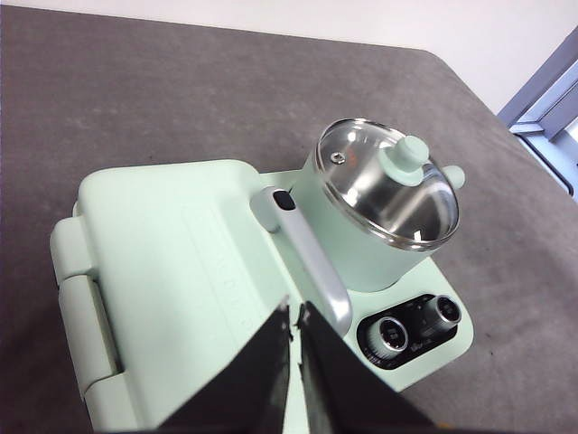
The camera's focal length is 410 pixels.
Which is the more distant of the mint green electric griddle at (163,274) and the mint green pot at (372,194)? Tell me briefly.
The mint green pot is farther.
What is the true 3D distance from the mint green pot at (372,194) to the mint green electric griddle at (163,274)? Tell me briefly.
Close to 185 millimetres.
